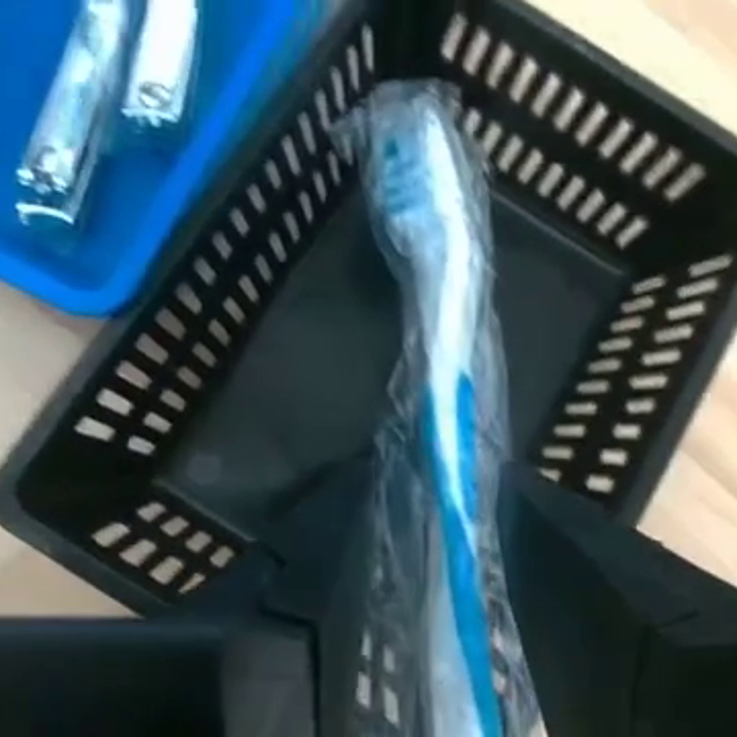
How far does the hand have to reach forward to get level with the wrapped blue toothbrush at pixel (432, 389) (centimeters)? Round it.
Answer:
3 centimeters
